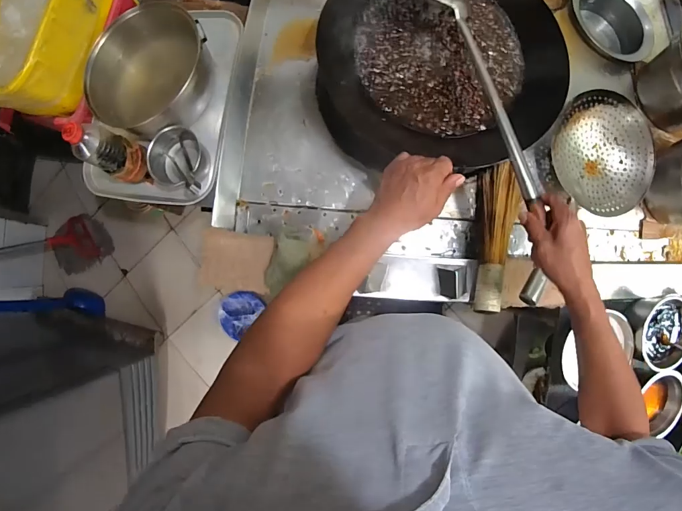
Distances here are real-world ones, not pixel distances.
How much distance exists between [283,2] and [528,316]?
3.415 ft

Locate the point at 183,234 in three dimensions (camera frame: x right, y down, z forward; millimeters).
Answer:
(-598, -63, 1493)

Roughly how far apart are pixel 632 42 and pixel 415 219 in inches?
33.10

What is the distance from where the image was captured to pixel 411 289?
72.7cm

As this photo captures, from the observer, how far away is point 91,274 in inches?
57.77

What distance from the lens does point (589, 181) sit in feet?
2.372

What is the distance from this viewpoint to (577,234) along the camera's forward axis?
0.439 m

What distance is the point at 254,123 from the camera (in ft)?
2.550

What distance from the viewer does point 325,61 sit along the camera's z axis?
626 millimetres

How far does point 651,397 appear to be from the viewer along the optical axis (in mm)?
678

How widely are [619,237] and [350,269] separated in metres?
0.652

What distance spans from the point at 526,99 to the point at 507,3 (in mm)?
216

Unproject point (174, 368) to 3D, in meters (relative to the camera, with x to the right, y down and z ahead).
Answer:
(-0.647, 0.457, 1.475)

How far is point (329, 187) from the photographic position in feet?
2.553

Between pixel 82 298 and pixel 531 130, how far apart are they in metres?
1.645

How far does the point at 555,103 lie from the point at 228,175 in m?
0.607

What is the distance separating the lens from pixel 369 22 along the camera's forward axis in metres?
0.654

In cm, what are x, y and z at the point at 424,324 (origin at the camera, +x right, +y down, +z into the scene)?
(9.3, 8.0, 45.8)
